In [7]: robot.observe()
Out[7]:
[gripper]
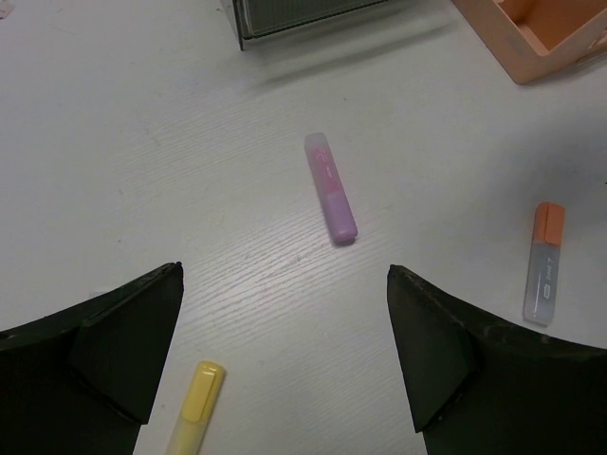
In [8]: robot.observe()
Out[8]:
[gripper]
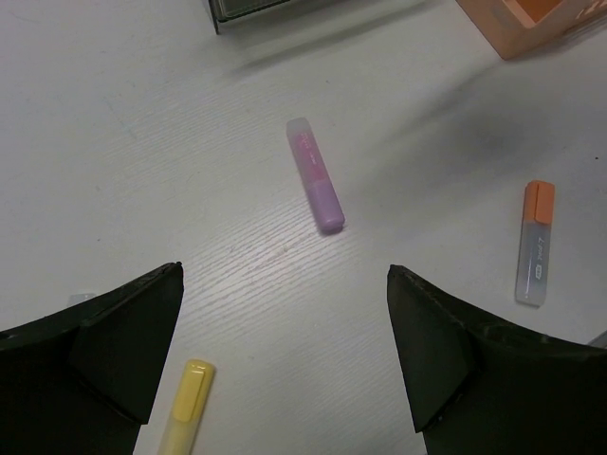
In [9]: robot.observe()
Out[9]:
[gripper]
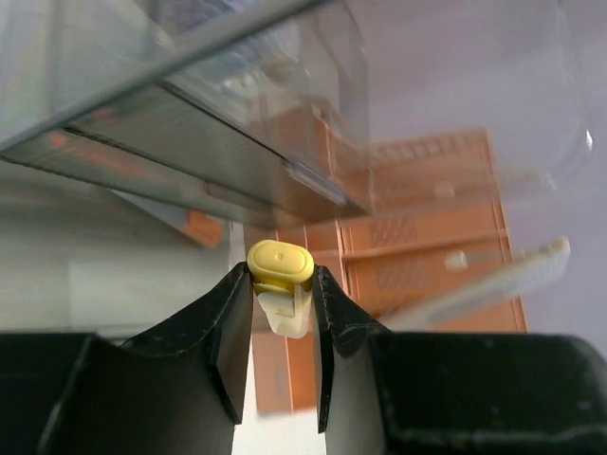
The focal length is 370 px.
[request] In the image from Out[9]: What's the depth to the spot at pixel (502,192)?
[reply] It's about 62.5 cm away.
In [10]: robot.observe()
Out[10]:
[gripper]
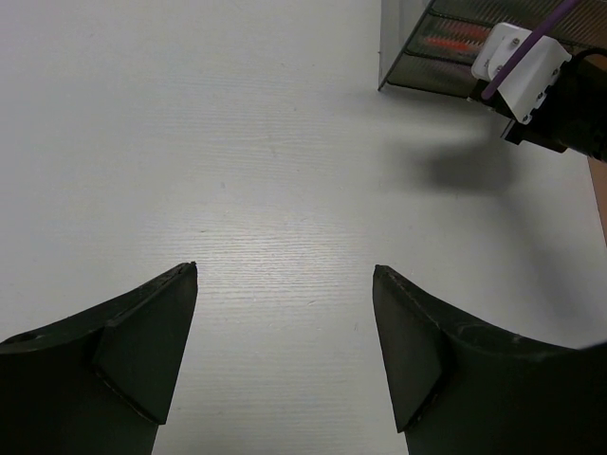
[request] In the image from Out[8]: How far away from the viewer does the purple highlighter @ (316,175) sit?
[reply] The depth is 34.5 cm.
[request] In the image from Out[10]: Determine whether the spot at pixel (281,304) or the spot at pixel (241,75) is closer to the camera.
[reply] The spot at pixel (281,304) is nearer.
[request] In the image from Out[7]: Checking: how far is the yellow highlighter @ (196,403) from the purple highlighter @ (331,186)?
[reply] About 22.2 cm.
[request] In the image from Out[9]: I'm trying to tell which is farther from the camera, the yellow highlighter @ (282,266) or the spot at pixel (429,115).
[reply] The spot at pixel (429,115), it's more distant.
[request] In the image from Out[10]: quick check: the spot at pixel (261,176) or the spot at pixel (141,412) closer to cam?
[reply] The spot at pixel (141,412) is closest.
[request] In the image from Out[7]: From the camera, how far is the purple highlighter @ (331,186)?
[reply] Somewhere near 35.8 cm.
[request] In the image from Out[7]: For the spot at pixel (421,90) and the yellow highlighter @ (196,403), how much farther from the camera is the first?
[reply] The spot at pixel (421,90) sits 11.9 cm further back.
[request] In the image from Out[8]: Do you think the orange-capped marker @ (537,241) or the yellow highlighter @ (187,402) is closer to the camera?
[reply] That would be the yellow highlighter.
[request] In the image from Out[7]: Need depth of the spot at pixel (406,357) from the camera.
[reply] It's roughly 12.2 cm from the lens.
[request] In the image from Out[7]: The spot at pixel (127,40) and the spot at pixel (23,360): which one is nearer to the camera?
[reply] The spot at pixel (23,360) is closer to the camera.
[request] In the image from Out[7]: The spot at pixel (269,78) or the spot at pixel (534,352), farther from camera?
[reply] The farther one is the spot at pixel (269,78).
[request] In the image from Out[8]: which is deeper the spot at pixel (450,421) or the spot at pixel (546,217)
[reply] the spot at pixel (546,217)
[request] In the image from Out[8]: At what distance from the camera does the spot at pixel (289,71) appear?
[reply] It's roughly 39.7 cm from the lens.
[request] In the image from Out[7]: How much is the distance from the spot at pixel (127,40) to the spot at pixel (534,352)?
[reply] That's roughly 50.6 cm.
